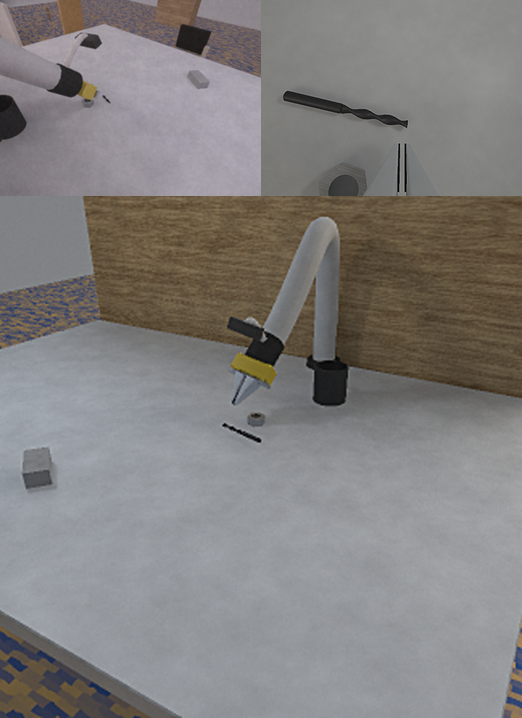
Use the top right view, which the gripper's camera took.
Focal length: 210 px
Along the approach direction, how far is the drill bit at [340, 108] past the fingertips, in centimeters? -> 4 centimeters.
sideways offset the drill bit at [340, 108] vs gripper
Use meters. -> Left: 0.05 meters.
